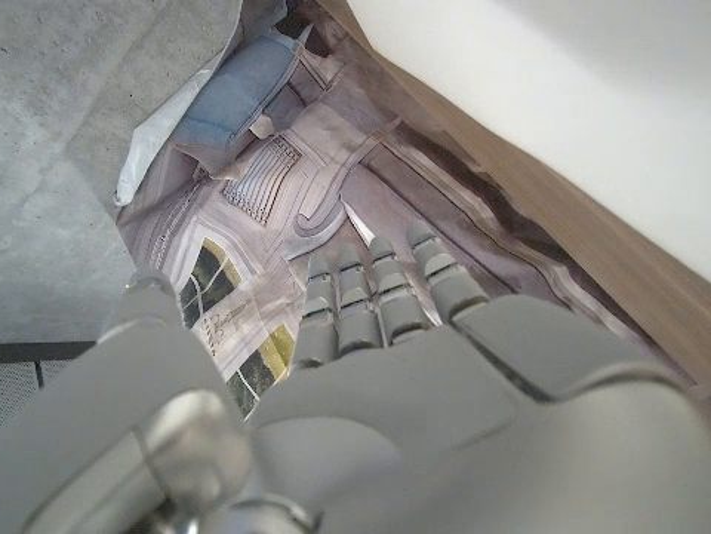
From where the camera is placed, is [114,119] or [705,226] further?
[114,119]

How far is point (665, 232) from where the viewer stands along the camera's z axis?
0.886 ft

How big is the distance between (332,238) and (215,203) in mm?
301

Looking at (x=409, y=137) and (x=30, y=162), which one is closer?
(x=409, y=137)

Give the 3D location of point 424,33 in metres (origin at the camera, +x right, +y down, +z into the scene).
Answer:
(0.078, -0.249, 0.399)

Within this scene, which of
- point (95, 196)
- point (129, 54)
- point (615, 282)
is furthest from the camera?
point (95, 196)

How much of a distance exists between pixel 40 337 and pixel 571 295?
1.685 m

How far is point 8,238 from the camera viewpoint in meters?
0.854

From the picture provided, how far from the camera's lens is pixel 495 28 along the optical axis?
28.4 cm

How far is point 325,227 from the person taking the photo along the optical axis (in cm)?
67.4

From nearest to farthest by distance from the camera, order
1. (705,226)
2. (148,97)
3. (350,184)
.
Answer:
(705,226) → (350,184) → (148,97)

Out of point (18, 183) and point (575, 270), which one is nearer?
point (575, 270)

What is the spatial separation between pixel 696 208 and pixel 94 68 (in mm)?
1013

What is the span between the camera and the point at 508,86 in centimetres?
32.2

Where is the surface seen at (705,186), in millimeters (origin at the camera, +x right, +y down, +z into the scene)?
(202, -43, 215)

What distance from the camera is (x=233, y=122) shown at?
805 mm

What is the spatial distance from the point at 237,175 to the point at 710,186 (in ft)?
2.315

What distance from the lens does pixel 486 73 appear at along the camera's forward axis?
341mm

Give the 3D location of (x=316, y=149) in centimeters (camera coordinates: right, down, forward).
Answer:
(-8.0, -21.3, 65.3)

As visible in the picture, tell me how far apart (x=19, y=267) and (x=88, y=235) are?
0.698 ft

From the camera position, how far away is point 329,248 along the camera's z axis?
664 millimetres

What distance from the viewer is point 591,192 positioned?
1.047 ft

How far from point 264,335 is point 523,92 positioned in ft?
1.688
